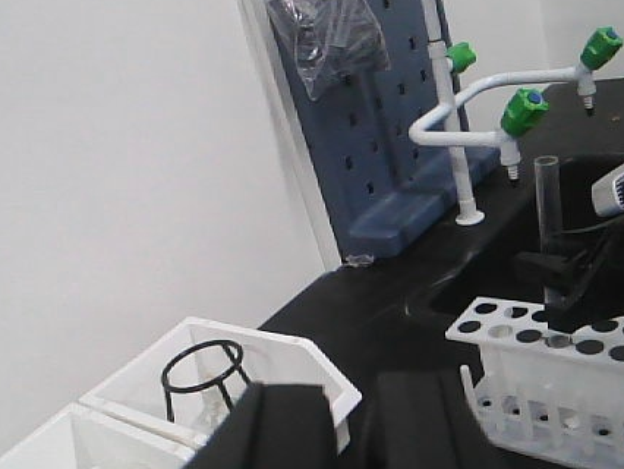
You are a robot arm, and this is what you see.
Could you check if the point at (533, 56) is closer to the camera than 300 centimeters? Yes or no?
Yes
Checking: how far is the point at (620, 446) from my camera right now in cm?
60.3 centimeters
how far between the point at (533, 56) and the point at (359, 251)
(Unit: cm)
78.2 centimeters
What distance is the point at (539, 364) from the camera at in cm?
63.1 centimeters
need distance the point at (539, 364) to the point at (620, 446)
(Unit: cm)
9.2 centimeters
